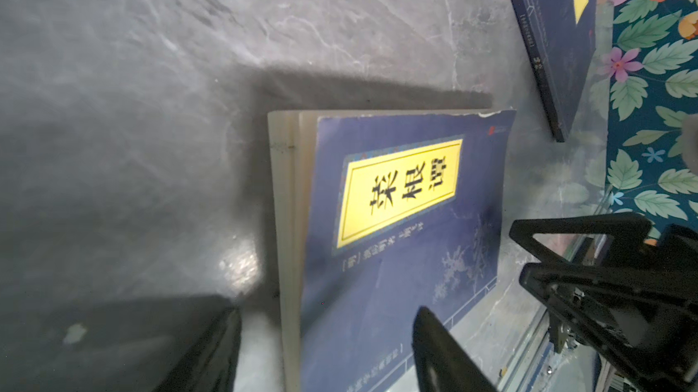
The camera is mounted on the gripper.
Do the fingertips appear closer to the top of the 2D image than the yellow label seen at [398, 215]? No.
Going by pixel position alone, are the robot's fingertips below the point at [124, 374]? No.
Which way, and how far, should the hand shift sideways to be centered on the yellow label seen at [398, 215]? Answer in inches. 1.3 inches to the right.
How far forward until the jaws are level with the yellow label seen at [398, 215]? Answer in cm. 4.0 centimeters.
